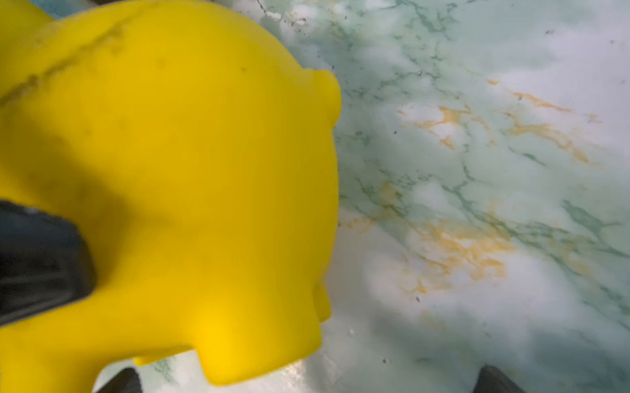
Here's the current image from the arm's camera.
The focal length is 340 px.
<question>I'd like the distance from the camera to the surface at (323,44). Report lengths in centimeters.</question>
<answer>16.5</answer>
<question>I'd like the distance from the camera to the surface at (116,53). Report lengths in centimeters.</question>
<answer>6.8</answer>
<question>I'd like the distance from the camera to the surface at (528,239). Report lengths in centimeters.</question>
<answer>12.2</answer>
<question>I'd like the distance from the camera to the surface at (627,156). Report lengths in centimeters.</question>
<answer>11.8</answer>
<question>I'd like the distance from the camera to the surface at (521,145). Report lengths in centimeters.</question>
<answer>12.9</answer>
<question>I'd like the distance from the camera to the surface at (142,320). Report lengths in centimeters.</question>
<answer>6.9</answer>
